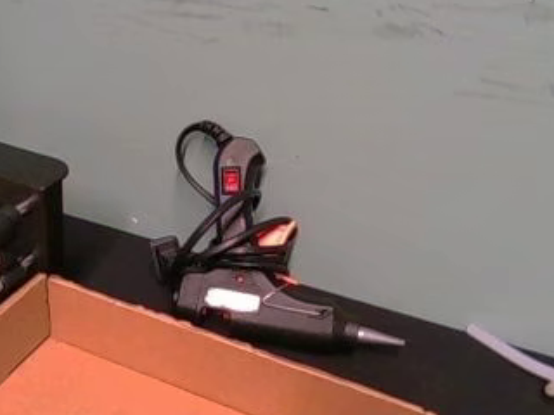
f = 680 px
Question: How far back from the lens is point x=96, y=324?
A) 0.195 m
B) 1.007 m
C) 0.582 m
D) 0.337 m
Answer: D)

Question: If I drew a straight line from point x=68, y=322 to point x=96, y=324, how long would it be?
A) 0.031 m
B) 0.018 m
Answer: B)

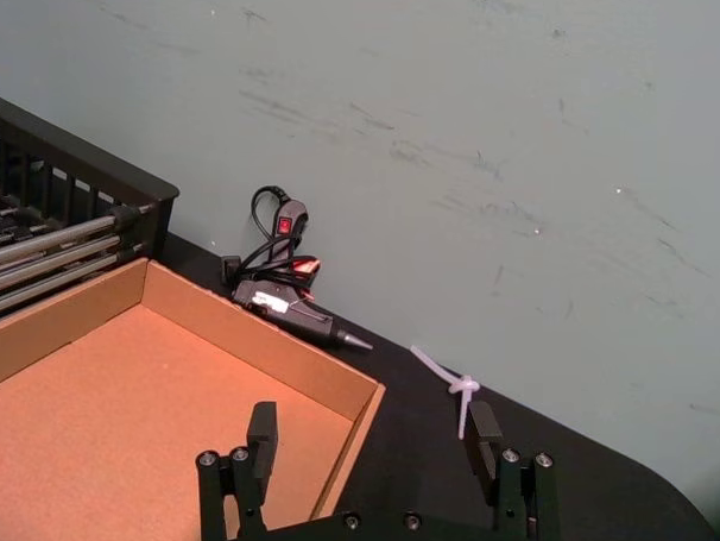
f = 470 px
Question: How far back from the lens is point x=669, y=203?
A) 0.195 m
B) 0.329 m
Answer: B)

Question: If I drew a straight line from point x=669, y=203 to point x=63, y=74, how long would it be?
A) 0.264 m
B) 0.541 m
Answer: B)

